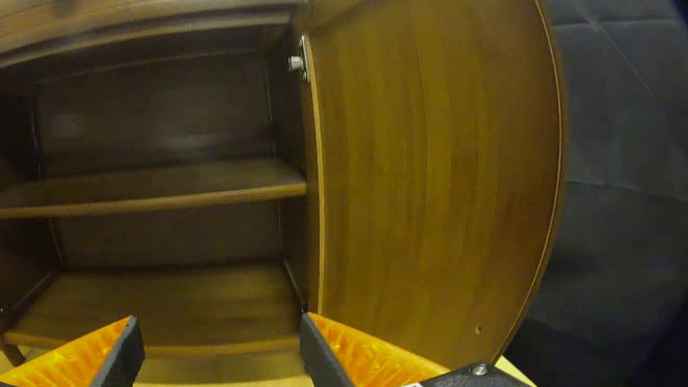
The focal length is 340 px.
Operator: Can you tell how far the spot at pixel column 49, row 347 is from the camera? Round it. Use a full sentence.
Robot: The spot at pixel column 49, row 347 sits about 33 cm away.
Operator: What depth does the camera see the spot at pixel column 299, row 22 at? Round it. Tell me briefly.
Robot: Looks like 30 cm.
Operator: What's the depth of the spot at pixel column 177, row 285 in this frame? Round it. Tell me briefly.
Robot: Depth: 57 cm.
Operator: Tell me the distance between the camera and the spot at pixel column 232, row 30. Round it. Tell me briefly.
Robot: 31 cm or so.
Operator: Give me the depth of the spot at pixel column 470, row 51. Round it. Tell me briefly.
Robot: Looks like 15 cm.
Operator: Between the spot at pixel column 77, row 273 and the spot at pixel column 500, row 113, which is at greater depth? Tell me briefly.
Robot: I think the spot at pixel column 77, row 273.
